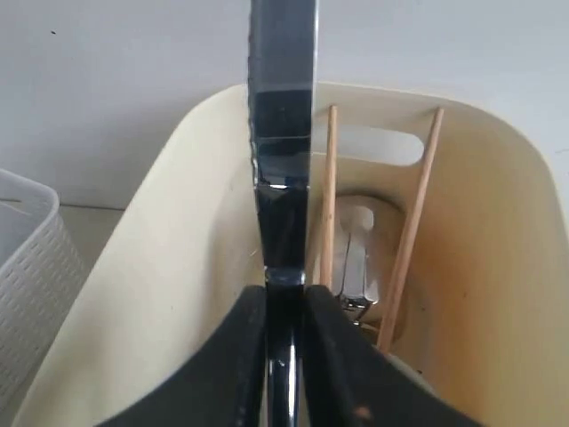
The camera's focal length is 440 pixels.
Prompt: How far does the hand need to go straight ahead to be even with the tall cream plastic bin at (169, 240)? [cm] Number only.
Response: 10.1

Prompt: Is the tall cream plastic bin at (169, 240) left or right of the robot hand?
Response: left

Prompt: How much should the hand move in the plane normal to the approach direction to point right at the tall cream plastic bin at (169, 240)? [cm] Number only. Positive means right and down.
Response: -5.8, 2.5

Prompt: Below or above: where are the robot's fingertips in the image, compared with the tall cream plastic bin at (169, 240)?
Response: below

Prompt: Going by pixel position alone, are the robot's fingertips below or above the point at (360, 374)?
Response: above

